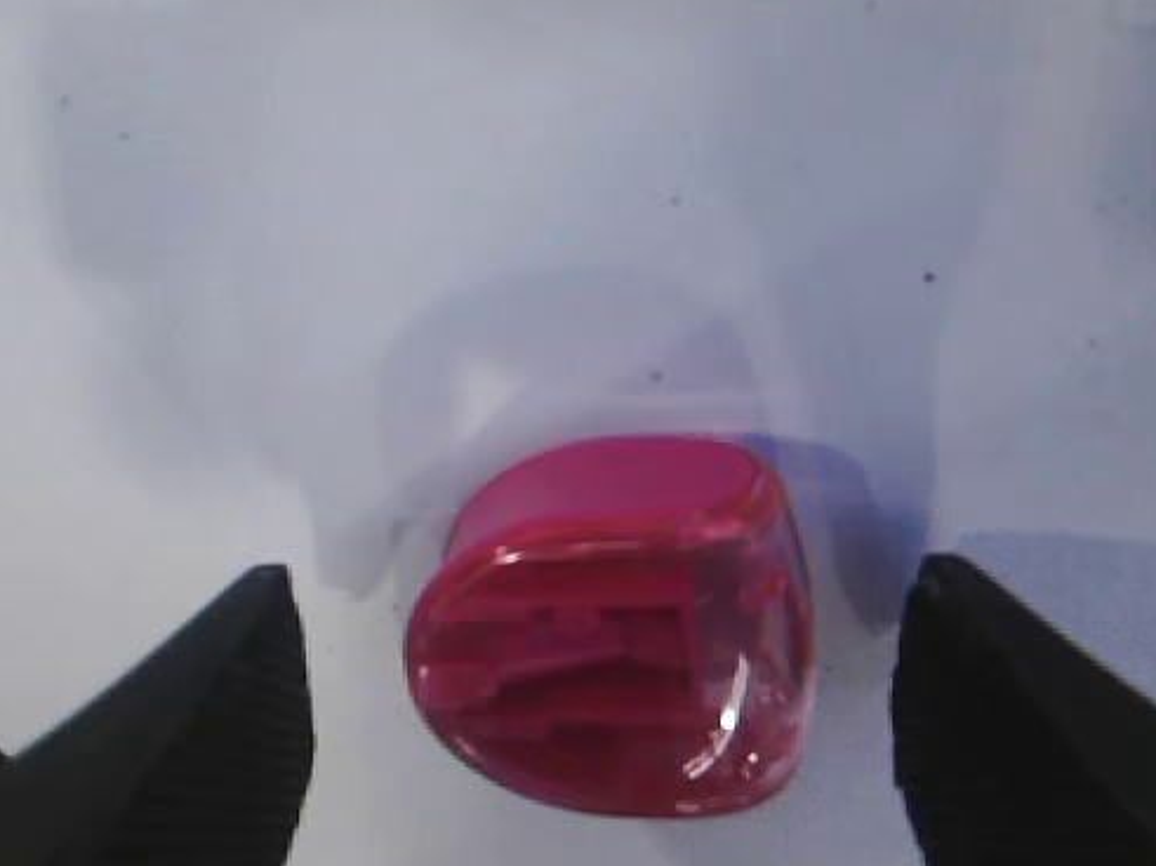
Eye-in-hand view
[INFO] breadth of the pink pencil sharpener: 4.1 cm
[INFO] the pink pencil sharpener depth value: 11.3 cm
